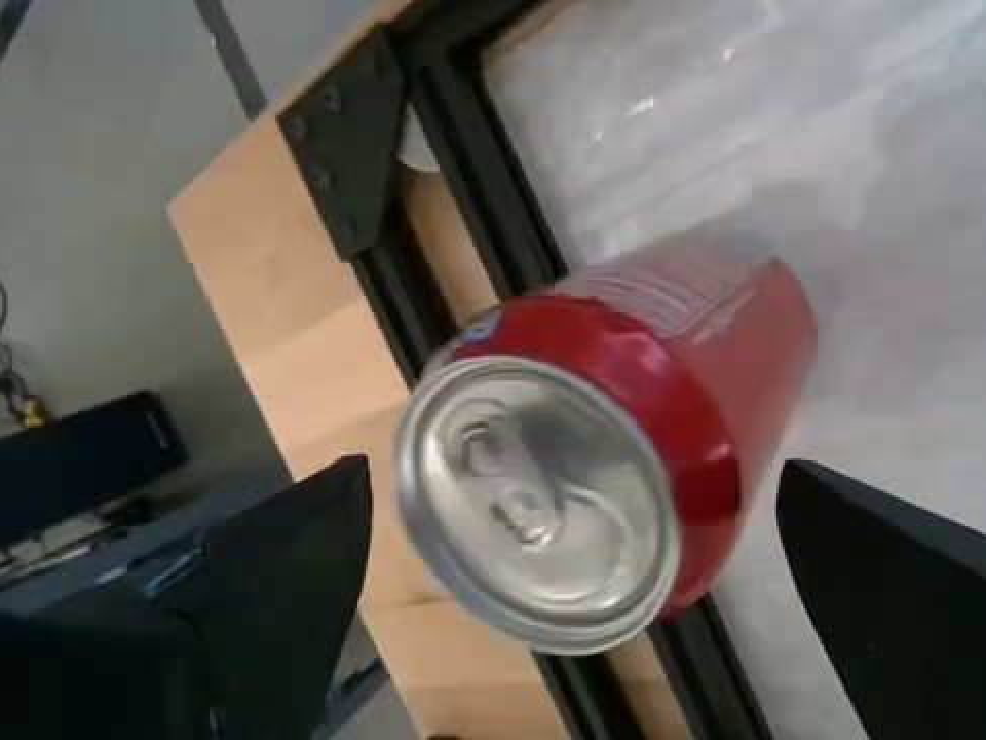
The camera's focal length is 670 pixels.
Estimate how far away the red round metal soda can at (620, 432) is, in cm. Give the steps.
Real size ≈ 5.8 cm
Endpoints: (440, 351), (753, 493)
Apparent size = √((753 - 440)² + (493 - 351)²) = 344 px
Distance from the camera = focal length · real size / apparent size = 670 · 5.8 / 344 = 11.3 cm
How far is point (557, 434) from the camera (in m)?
0.106
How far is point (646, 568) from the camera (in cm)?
10.4
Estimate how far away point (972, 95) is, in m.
0.161
